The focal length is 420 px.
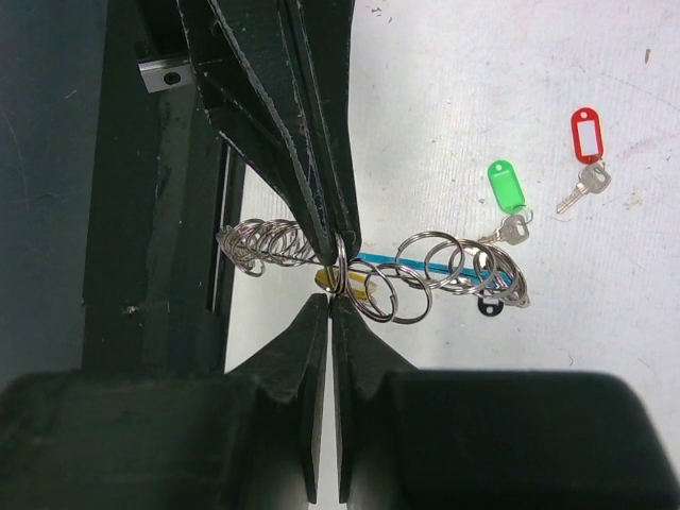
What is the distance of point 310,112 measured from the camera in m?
0.118

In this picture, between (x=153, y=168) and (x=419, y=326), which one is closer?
(x=419, y=326)

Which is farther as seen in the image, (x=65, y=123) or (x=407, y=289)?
(x=65, y=123)

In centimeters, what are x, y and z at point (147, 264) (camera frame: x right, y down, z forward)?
(-19.0, 1.0, 41.5)

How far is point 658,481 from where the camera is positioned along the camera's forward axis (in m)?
0.029

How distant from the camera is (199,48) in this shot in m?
0.136

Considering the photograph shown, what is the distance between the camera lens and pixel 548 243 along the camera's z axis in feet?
1.208

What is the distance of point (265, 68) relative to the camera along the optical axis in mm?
110

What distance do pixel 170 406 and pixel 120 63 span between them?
1.567 feet

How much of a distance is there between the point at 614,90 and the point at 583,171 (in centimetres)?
7.4

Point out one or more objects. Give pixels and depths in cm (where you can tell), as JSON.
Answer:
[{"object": "oblong yellow plastic tag", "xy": [356, 285]}, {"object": "keyring", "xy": [425, 274]}, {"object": "red-tagged silver key", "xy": [585, 133], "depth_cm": 36.2}, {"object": "white table", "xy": [478, 64], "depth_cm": 37.3}, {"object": "green-tagged silver key", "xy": [516, 230], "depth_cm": 37.0}]

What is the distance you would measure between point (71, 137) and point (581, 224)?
1.634 ft

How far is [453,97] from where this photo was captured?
37.6 cm

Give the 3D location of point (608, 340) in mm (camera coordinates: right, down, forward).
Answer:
(237, 76, 363)

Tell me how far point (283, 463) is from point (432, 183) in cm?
35.0

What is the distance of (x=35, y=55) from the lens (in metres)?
0.426

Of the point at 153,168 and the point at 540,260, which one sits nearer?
the point at 540,260

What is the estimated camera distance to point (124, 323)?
41.8 cm
